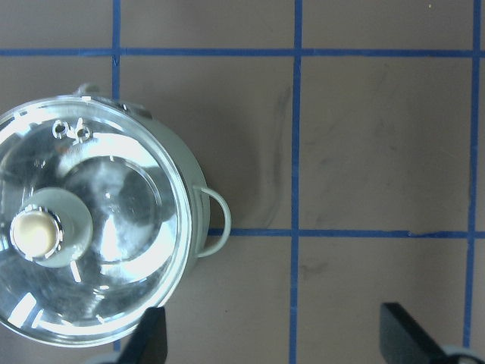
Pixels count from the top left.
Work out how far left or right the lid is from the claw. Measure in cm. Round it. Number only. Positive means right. -16
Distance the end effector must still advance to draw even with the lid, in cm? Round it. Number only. 15
